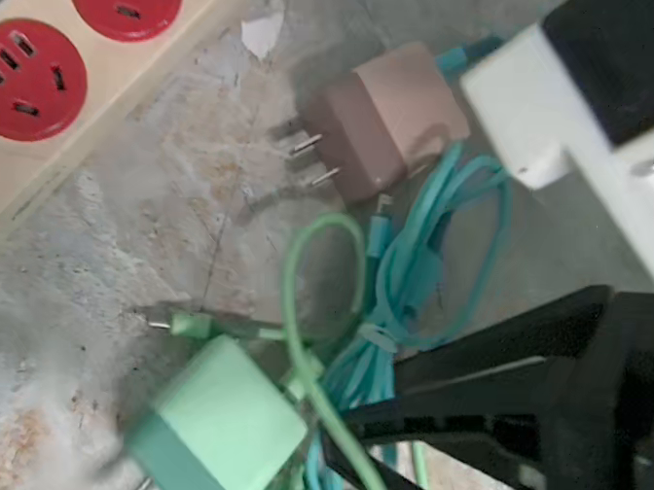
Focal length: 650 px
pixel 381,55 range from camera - 26.6 cm.
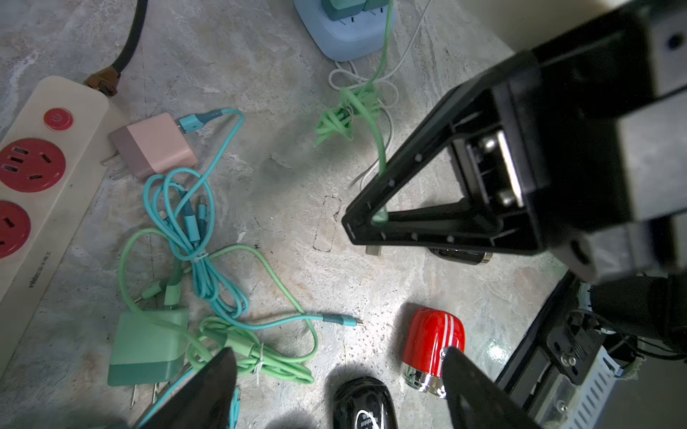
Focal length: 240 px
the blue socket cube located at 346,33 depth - 25.1 cm.
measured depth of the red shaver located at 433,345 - 22.4 cm.
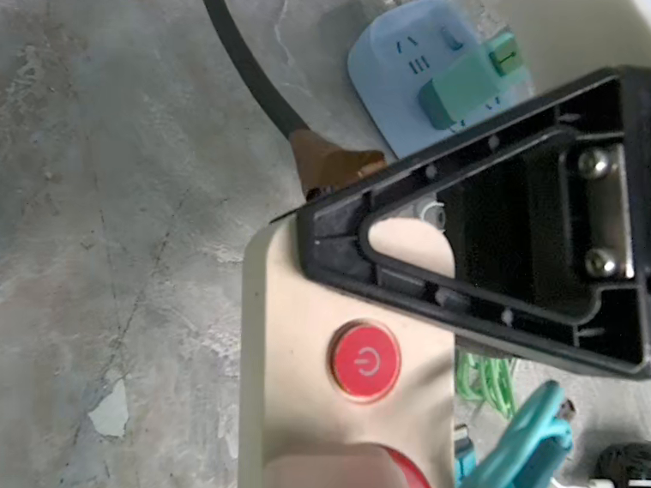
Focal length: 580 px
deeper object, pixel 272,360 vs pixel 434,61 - Pixel 434,61.
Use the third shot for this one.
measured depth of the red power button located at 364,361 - 12.3 cm.
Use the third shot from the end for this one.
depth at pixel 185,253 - 22.4 cm.
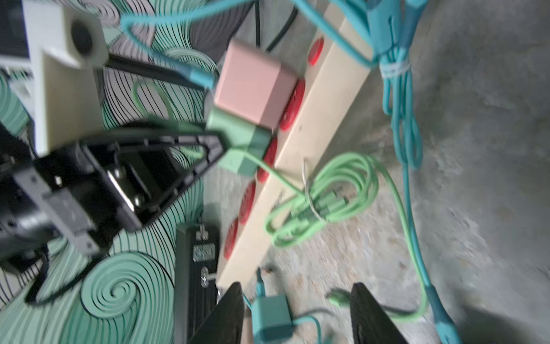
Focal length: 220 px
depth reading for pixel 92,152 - 14.8 cm.
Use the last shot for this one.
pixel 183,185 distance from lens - 17.1 cm.
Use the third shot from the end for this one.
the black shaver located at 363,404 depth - 20.0 cm.
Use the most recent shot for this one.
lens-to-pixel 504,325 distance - 10.8 cm.
